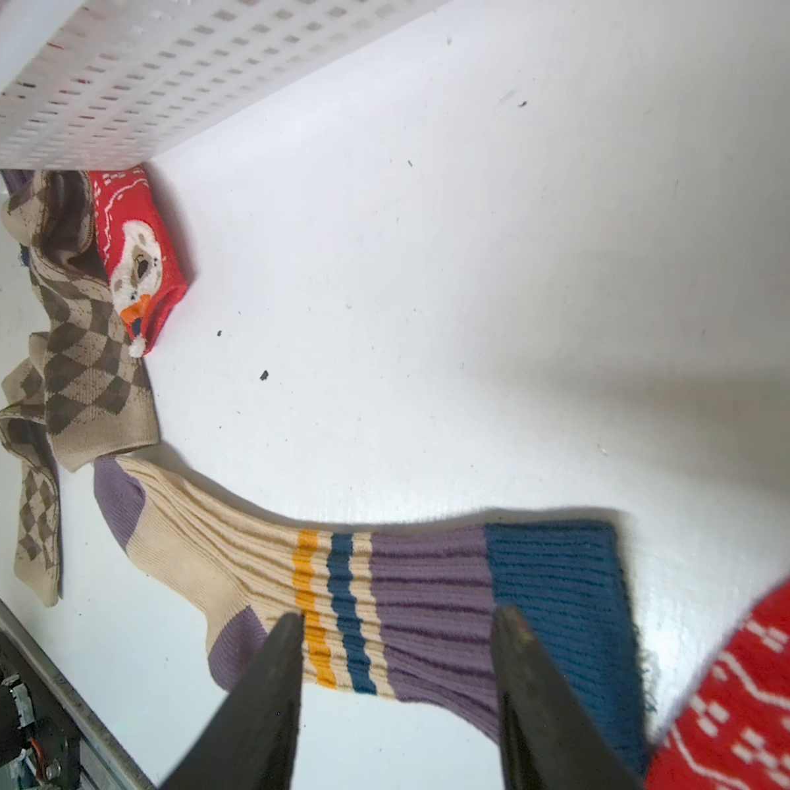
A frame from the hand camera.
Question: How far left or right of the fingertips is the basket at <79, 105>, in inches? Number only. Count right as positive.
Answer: -4.8

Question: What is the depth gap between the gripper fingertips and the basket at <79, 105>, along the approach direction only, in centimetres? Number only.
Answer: 14.0

